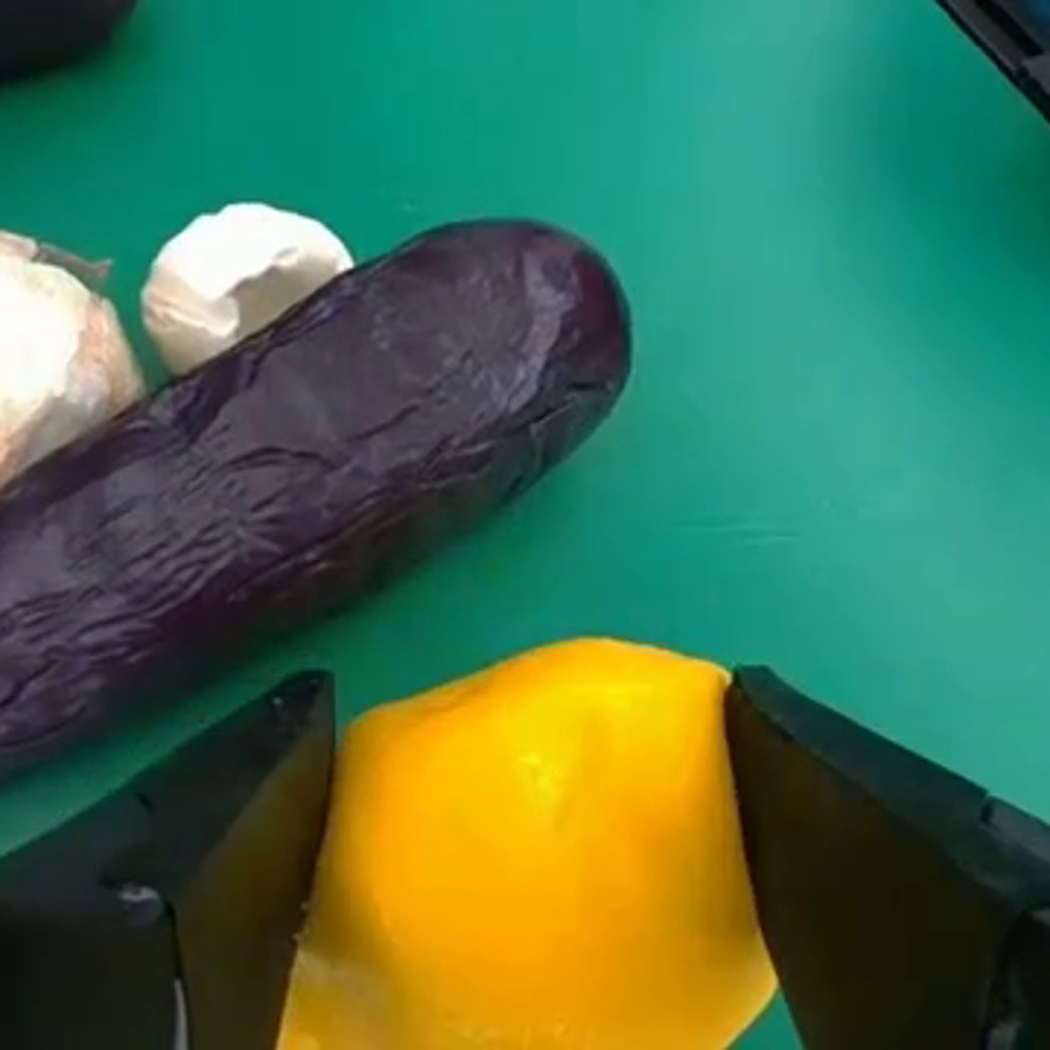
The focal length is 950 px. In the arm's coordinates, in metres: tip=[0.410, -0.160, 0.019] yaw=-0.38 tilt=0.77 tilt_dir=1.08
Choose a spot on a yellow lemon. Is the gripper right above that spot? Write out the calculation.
Yellow lemon: at (523, 832)
Where the gripper would land: (533, 698)
Offset right in the picture ≈ -0.004 m
Offset up in the picture ≈ -0.017 m
Picture right, in the arm's axes = (cos(yaw), sin(yaw)) = (cos(-0.38), sin(-0.38)) = (0.929, -0.371)
Picture up, in the arm's axes = (-sin(yaw), cos(yaw)) = (0.371, 0.929)
Move = offset right × picture right + offset up × picture up = -0.004 × (0.929, -0.371) + (-0.017) × (0.371, 0.929) = (-0.010, -0.014) m
Target = tip + move = (0.410, -0.160) + (-0.010, -0.014) = (0.400, -0.174) m
Length of the move = √((-0.010)² + (-0.014)²) = 0.017 m
Lined up (within 0.02 m)? 0.017 < 0.02, so yes
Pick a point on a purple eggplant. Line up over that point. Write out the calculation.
Purple eggplant: at (135, 541)
Where the gripper would land: (533, 698)
Offset right in the picture ≈ -0.048 m
Offset up in the picture ≈ 0.018 m
Picture right, in the arm's axes = (cos(yaw), sin(yaw)) = (cos(-0.38), sin(-0.38)) = (0.929, -0.371)
Picture up, in the arm's axes = (-sin(yaw), cos(yaw)) = (0.371, 0.929)
Move = offset right × picture right + offset up × picture up = -0.048 × (0.929, -0.371) + 0.018 × (0.371, 0.929) = (-0.038, 0.035) m
Target = tip + move = (0.410, -0.160) + (-0.038, 0.035) = (0.372, -0.125) m
Length of the move = √((-0.038)² + 0.035²) = 0.052 m
Already lined up (within 0.02 m)? 0.052 ≥ 0.02, so no
